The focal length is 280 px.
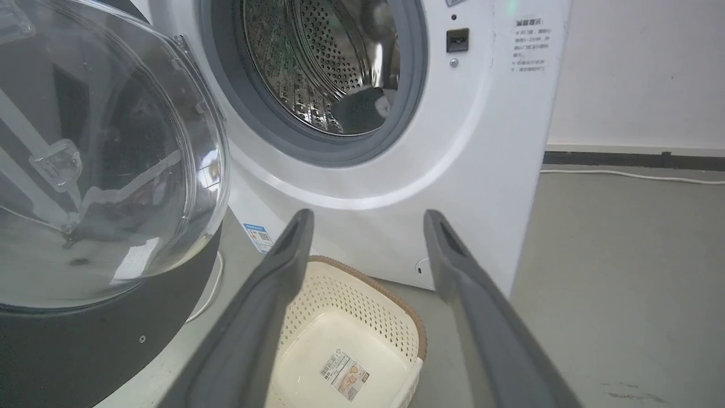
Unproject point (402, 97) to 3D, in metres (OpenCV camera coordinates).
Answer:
(0.054, -0.130, 0.345)

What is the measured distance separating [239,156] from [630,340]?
784mm

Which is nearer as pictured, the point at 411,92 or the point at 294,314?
the point at 411,92

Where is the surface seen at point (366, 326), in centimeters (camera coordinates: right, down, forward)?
(1.3, 25.1, 55.5)

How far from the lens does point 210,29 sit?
1.283 ft

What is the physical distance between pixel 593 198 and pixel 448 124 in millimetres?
628

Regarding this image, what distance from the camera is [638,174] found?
0.725m

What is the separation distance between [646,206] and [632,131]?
0.207m

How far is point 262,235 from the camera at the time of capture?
687mm

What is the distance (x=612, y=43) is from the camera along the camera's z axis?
61.3 centimetres

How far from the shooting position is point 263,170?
0.548 meters

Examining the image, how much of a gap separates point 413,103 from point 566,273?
1.679 ft

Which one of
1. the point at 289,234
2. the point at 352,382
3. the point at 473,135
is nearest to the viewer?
the point at 289,234

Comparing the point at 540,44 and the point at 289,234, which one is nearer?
the point at 289,234

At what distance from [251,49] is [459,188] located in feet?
1.369

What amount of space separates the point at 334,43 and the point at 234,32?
0.972 feet

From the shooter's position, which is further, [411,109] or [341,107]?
[341,107]

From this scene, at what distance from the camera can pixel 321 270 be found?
548 mm

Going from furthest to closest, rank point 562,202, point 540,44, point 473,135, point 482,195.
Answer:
point 562,202
point 482,195
point 473,135
point 540,44

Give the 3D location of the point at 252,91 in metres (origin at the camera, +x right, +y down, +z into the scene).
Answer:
(-0.189, -0.194, 0.485)

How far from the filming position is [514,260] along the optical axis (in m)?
0.429

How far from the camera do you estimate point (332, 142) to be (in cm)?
49.5

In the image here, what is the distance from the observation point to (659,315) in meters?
0.467
